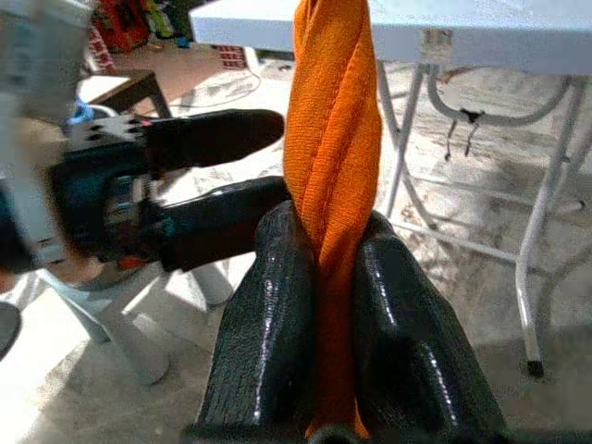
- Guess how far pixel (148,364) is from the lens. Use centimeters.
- approximately 89.0 centimeters
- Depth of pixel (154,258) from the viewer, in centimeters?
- approximately 14.4 centimeters
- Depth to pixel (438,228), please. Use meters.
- approximately 1.121 meters
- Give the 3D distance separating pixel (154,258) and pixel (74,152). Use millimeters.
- approximately 46 millimeters
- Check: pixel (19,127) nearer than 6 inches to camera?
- yes
